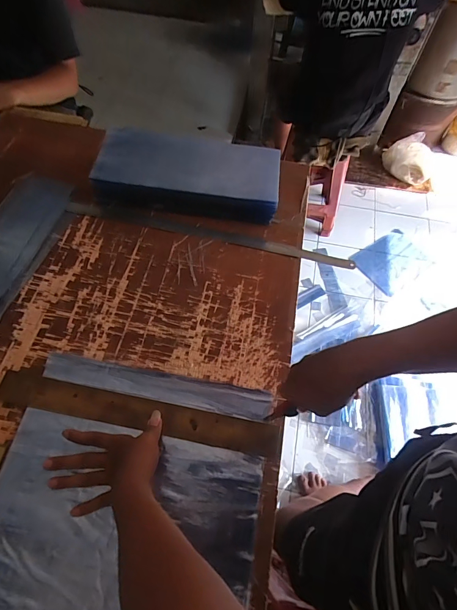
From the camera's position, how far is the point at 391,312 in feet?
5.483

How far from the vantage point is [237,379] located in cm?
59.4

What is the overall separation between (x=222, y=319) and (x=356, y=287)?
1.300 m

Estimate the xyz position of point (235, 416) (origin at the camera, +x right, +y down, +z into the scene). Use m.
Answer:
(0.011, 0.177, 0.550)

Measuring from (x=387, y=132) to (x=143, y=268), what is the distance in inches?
83.05

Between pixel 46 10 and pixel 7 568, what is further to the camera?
pixel 46 10

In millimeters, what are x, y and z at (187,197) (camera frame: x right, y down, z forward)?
(-82, -218, 707)

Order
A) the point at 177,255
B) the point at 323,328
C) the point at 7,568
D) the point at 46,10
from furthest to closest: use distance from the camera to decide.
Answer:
the point at 323,328 > the point at 46,10 > the point at 177,255 > the point at 7,568

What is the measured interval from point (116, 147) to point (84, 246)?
222 mm

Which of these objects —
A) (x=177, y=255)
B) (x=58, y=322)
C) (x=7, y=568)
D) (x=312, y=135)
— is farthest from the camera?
(x=312, y=135)

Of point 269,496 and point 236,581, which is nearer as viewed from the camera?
point 236,581

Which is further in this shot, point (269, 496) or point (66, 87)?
point (66, 87)

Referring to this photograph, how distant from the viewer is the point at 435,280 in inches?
69.61

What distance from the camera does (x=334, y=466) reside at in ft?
4.457

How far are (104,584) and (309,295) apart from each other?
1.458m

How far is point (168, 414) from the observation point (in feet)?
1.781

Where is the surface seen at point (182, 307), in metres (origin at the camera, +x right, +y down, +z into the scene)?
(-0.085, 0.004, 0.648)

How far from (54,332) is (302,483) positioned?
1.111m

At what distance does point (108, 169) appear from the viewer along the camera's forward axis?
70.8 centimetres

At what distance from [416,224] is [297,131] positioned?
101.9 centimetres

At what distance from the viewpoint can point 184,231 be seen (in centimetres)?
73.6

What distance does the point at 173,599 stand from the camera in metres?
0.257

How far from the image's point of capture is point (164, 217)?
74.0cm
